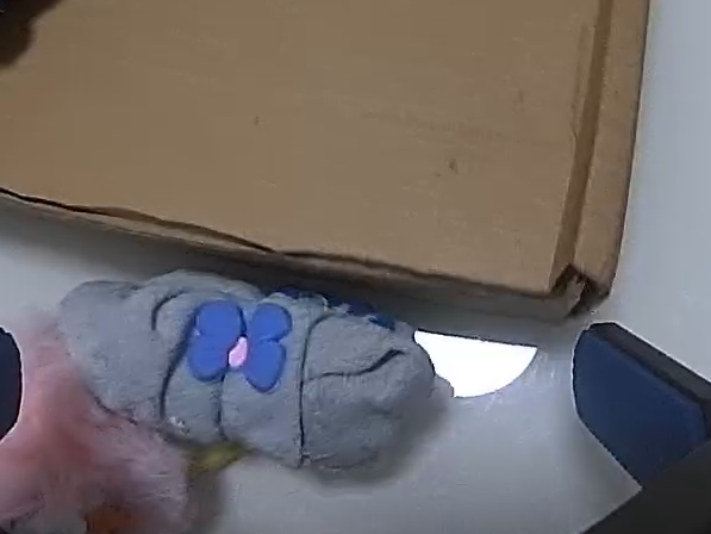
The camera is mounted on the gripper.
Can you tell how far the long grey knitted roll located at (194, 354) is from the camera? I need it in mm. approximately 160 mm
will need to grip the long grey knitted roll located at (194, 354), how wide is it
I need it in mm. approximately 29 mm
